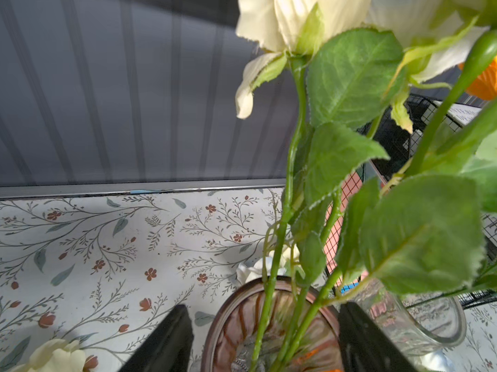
Prompt: how far ahead of the gripper tips is the white rose @ <53, 369> along its axis
Options: 6.1cm | 9.9cm
Response: 6.1cm

Prompt: How far vertically does the green stem @ <296, 63> sit from the gripper's forward line, in the gripper's own frame?
Options: 8.5cm up | 8.5cm down
Response: 8.5cm up

Prompt: remaining TCP advance to the green stem @ <296, 63>?
Options: 7.7cm | 11.2cm | 5.3cm
Response: 7.7cm

Prompt: Sideways, where's the green stem @ <296, 63> compared to the fingertips?
Response: 1.8cm right.

Prompt: To aim at the white rose @ <53, 369>, where should the TCP go, across and up or down?
Options: 20.0cm left and 16.3cm down | 20.0cm right and 16.3cm down | 20.0cm left and 16.3cm up | 20.0cm right and 16.3cm up
Response: 20.0cm left and 16.3cm down

